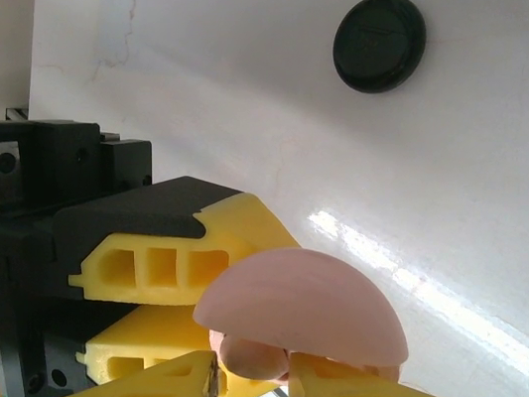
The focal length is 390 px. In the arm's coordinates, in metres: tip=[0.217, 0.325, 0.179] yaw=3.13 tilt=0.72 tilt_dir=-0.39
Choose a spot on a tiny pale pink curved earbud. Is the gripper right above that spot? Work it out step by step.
Tiny pale pink curved earbud: at (250, 357)
Spot straight below the gripper: (253, 368)
Gap right in the picture ≈ 0.004 m
Gap up in the picture ≈ 0.007 m
Picture right, in the arm's axes = (cos(yaw), sin(yaw)) = (cos(3.13), sin(3.13)) = (-1.000, 0.012)
Picture up, in the arm's axes = (-sin(yaw), cos(yaw)) = (-0.012, -1.000)
Move = gap right × picture right + gap up × picture up = 0.004 × (-1.000, 0.012) + 0.007 × (-0.012, -1.000) = (-0.004, -0.007) m
New position = tip + move = (0.217, 0.325) + (-0.004, -0.007) = (0.213, 0.318) m
Length of the move = √((-0.004)² + (-0.007)²) = 0.008 m
Lined up (within 0.02 m)? 0.008 < 0.02, so yes
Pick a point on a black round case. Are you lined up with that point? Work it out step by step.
Black round case: at (379, 43)
Spot straight below the gripper: (253, 368)
Gap right in the picture ≈ -0.034 m, after correcting for the viewing angle (in raw pixels, the point is right of the landing spot)
Gap up in the picture ≈ 0.104 m
Picture right, in the arm's axes = (cos(yaw), sin(yaw)) = (cos(3.13), sin(3.13)) = (-1.000, 0.012)
Picture up, in the arm's axes = (-sin(yaw), cos(yaw)) = (-0.012, -1.000)
Move = gap right × picture right + gap up × picture up = -0.034 × (-1.000, 0.012) + 0.104 × (-0.012, -1.000) = (0.033, -0.104) m
New position = tip + move = (0.217, 0.325) + (0.033, -0.104) = (0.250, 0.221) m
Length of the move = √(0.033² + (-0.104)²) = 0.109 m
Lined up (within 0.02 m)? 0.109 ≥ 0.02, so no
